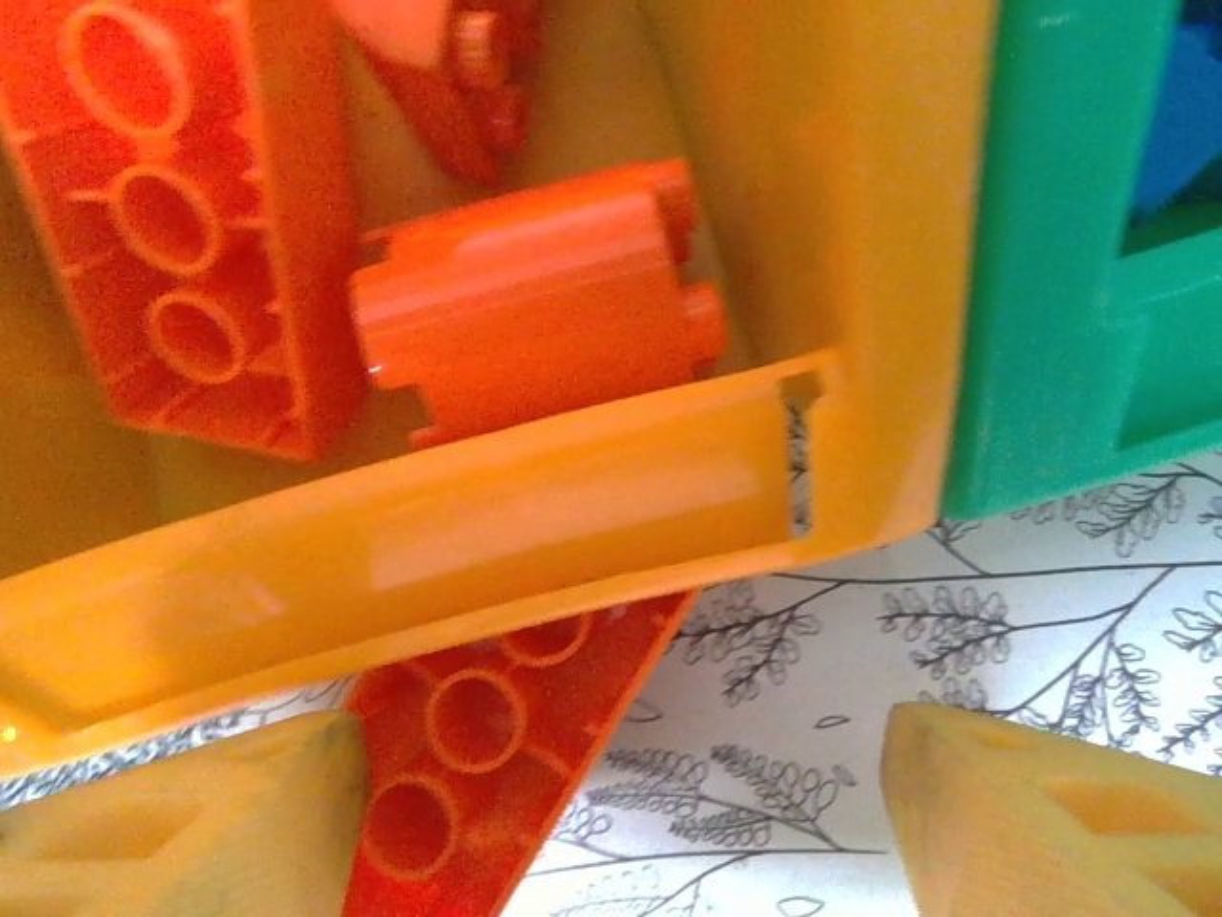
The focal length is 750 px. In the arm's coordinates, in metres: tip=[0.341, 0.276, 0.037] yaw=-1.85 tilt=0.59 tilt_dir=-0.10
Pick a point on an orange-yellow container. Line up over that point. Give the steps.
Orange-yellow container: at (829, 119)
Going straight down, the gripper lands at: (626, 741)
Gap right in the picture ≈ 0.022 m
Gap up in the picture ≈ 0.055 m
Picture right, in the arm's axes = (cos(yaw), sin(yaw)) = (cos(-1.85), sin(-1.85)) = (-0.276, -0.961)
Picture up, in the arm's axes = (-sin(yaw), cos(yaw)) = (0.961, -0.276)
Move = gap right * picture right + gap up * picture up = 0.022 * (-0.276, -0.961) + 0.055 * (0.961, -0.276) = (0.047, -0.036) m
Goal = tip + move = (0.341, 0.276) + (0.047, -0.036) = (0.388, 0.240) m
Distance to move = sqrt(0.047^2 + (-0.036)^2) = 0.059 m
Lined up before the move (within 0.02 m)? 0.059 >= 0.02, so no
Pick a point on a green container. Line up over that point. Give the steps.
Green container: at (1093, 363)
Going straight down, the gripper lands at: (626, 741)
Gap right in the picture ≈ 0.047 m
Gap up in the picture ≈ 0.039 m
Picture right, in the arm's axes = (cos(yaw), sin(yaw)) = (cos(-1.85), sin(-1.85)) = (-0.276, -0.961)
Picture up, in the arm's axes = (-sin(yaw), cos(yaw)) = (0.961, -0.276)
Move = gap right * picture right + gap up * picture up = 0.047 * (-0.276, -0.961) + 0.039 * (0.961, -0.276) = (0.025, -0.056) m
Goal = tip + move = (0.341, 0.276) + (0.025, -0.056) = (0.366, 0.220) m
Distance to move = sqrt(0.025^2 + (-0.056)^2) = 0.061 m
Lined up before the move (within 0.02 m)? 0.061 >= 0.02, so no
